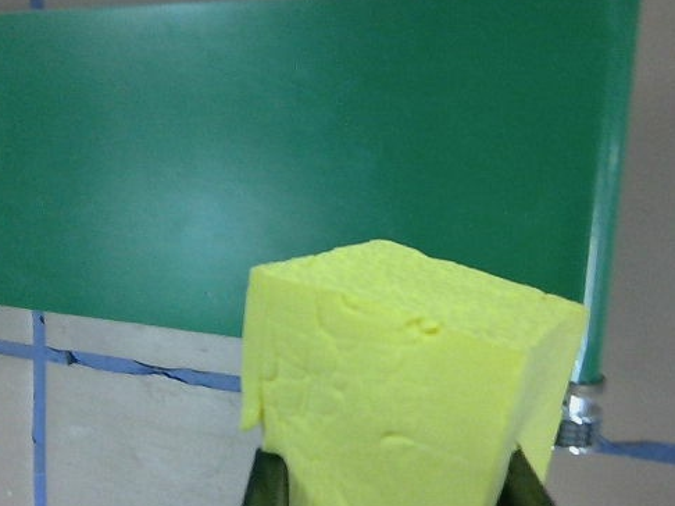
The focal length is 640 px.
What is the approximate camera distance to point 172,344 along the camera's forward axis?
0.39 metres

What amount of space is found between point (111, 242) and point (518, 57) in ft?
0.66

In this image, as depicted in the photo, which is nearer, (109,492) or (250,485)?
(250,485)

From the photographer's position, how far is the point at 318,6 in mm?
261

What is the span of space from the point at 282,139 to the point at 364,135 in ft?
0.12

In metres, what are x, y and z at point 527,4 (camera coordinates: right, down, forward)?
(0.070, -0.092, 0.236)

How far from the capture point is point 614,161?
236 millimetres

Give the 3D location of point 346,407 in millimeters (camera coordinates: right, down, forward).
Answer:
(2, 32, 133)

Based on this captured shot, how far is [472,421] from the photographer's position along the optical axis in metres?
0.12

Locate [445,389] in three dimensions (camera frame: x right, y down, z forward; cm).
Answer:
(2.1, 2.6, 12.4)

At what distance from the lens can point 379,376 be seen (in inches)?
5.08

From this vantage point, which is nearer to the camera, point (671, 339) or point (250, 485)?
point (250, 485)

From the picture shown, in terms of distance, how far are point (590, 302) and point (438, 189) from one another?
0.07 metres

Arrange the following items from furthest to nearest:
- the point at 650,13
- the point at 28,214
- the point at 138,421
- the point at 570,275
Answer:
the point at 138,421 → the point at 28,214 → the point at 650,13 → the point at 570,275

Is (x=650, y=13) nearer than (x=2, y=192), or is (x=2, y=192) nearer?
(x=650, y=13)

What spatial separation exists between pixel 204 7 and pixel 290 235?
106 millimetres

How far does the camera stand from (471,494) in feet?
0.41

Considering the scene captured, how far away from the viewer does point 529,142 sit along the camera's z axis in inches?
9.50

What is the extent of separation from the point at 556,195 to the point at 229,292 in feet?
0.47

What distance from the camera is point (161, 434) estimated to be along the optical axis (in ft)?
1.31

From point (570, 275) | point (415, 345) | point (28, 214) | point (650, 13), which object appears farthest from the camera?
point (28, 214)

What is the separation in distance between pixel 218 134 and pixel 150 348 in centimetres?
16.8

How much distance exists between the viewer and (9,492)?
0.45 metres
